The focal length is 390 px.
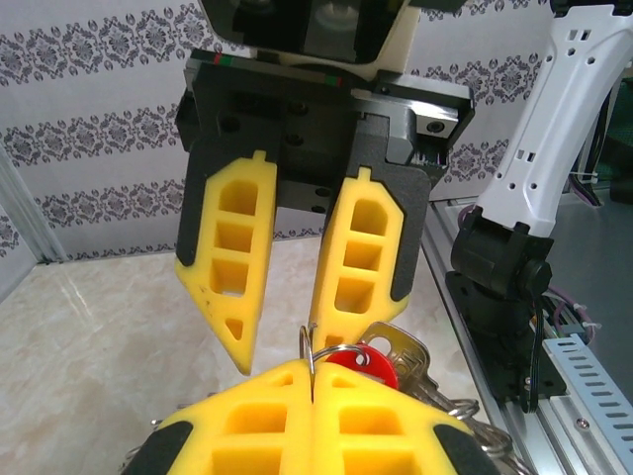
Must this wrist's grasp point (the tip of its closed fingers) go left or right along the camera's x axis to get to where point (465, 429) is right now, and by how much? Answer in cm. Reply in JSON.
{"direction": "right", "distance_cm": 2.5}

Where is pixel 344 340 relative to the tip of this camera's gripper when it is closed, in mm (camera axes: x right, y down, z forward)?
(9, -5, 19)

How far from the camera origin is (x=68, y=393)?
1.537 ft

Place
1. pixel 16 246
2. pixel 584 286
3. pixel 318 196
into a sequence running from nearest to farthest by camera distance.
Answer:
pixel 318 196 → pixel 584 286 → pixel 16 246

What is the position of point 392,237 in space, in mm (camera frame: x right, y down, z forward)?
(24, -1, 115)

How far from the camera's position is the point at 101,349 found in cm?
52.3

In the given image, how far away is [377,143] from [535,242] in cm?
30.6

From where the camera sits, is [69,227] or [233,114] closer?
[233,114]

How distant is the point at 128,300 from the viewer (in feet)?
1.99

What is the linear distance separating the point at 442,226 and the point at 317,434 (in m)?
0.64

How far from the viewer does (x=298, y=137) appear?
0.443 feet

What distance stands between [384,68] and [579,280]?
0.51 metres

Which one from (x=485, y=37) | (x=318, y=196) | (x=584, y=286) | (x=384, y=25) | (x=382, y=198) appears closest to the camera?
(x=384, y=25)

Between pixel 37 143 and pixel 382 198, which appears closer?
pixel 382 198

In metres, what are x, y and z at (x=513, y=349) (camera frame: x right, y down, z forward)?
(0.220, 0.117, 0.416)

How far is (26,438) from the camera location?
0.42m

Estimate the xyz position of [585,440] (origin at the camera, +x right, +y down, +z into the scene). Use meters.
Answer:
(0.246, 0.179, 0.344)

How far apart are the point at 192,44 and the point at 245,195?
0.57 meters

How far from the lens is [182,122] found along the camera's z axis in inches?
5.50

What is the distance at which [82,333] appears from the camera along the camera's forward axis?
0.56 metres

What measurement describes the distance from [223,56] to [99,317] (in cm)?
57.2

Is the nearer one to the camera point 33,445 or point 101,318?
point 33,445

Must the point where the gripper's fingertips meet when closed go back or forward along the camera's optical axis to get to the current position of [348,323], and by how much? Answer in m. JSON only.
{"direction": "forward", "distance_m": 0.019}

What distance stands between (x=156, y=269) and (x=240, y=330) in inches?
23.82

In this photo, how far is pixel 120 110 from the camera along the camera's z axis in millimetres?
647

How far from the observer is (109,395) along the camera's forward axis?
45.9cm

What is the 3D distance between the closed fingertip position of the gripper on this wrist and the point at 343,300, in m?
0.03
